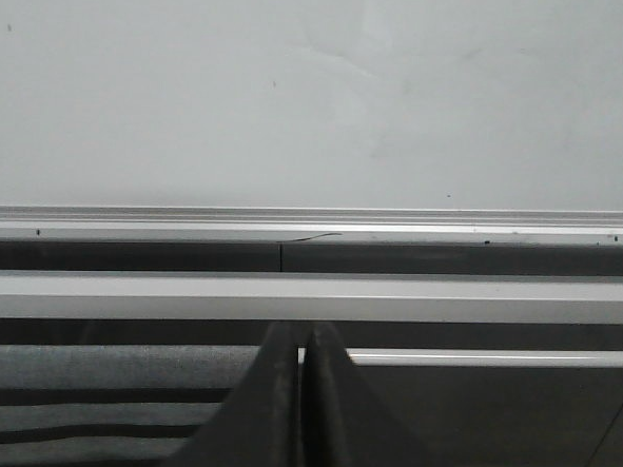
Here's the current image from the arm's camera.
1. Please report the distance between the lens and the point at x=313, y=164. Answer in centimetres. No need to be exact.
approximately 23cm
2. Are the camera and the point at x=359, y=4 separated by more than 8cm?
yep
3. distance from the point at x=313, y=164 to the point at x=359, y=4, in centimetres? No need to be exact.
approximately 7cm
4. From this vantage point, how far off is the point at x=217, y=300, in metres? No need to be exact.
approximately 0.27m
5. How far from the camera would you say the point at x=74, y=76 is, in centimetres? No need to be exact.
approximately 21cm
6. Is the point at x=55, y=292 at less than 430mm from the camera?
yep
